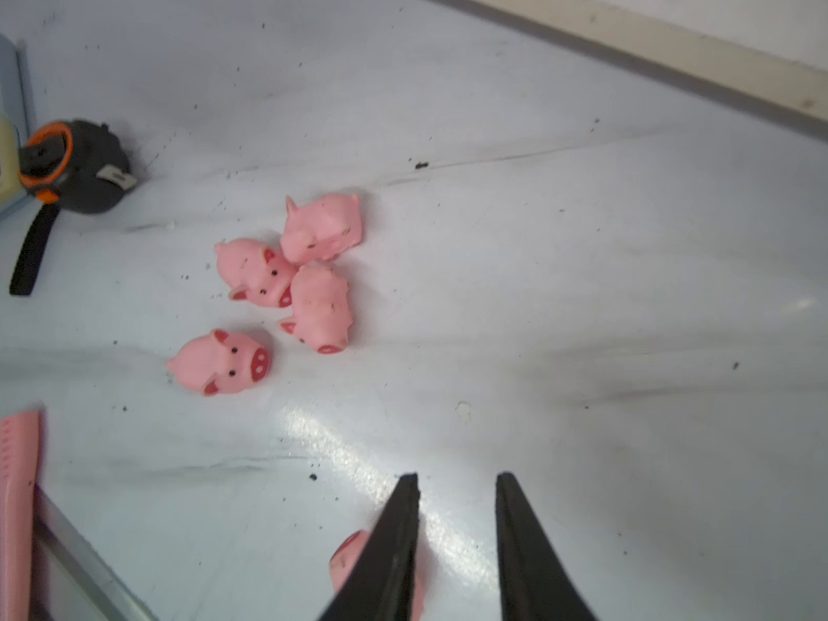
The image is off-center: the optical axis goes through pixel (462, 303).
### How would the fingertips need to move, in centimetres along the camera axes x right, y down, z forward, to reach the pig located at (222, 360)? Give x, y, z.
(-12.1, -1.7, 8.9)

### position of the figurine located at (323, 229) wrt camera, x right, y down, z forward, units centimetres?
(-7.0, -3.2, 18.6)

